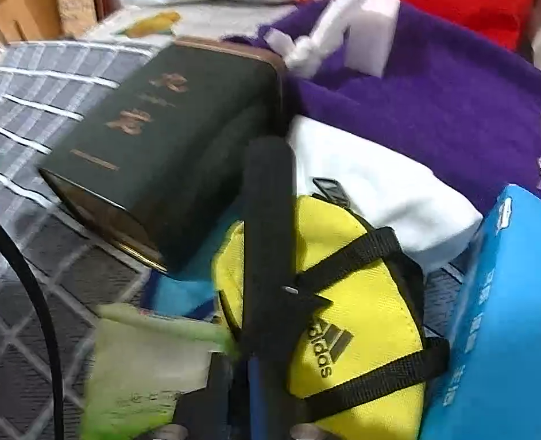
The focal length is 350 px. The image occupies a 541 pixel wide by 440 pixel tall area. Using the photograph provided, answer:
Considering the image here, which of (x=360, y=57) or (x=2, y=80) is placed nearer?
(x=360, y=57)

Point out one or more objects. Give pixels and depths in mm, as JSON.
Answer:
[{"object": "yellow pouch", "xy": [335, 319], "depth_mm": 127}]

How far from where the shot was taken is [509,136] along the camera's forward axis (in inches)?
8.84

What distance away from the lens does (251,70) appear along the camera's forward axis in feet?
0.558

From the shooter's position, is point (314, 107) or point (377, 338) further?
point (314, 107)

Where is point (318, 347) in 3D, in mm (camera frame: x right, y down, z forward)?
(19, 48, 127)

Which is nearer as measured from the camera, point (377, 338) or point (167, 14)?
point (377, 338)

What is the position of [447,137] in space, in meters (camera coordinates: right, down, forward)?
(0.122, -0.060, 0.220)

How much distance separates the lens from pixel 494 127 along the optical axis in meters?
0.230

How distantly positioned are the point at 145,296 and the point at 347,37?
0.754 ft

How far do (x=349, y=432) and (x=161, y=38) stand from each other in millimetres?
378

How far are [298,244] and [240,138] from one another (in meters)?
0.064

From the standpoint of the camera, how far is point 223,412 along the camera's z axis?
7.8cm

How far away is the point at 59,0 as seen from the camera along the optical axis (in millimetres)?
635

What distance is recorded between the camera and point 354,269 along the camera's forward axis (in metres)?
0.127

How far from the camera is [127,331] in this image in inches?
5.04

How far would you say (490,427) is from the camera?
7.8 centimetres

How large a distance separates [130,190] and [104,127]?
0.045 metres
